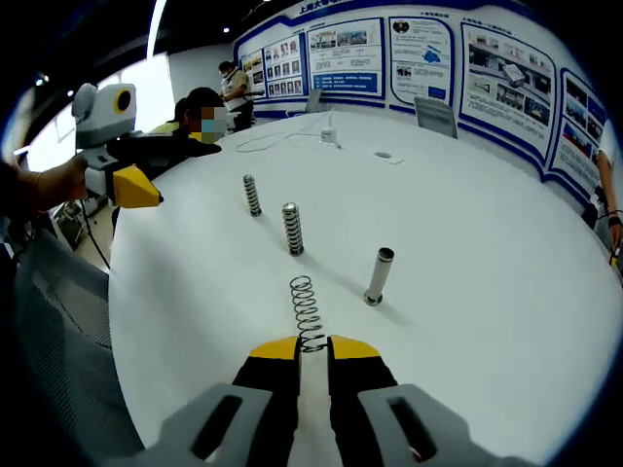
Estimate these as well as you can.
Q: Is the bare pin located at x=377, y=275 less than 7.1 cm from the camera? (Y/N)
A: N
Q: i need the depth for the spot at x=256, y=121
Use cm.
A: 381 cm or so.
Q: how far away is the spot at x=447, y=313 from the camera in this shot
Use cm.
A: That's 15 cm.
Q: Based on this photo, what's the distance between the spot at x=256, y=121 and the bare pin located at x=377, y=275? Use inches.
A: About 185 in.
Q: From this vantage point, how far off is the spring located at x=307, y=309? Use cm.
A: Its depth is about 17 cm.
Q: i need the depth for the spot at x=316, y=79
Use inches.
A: Roughly 87 in.
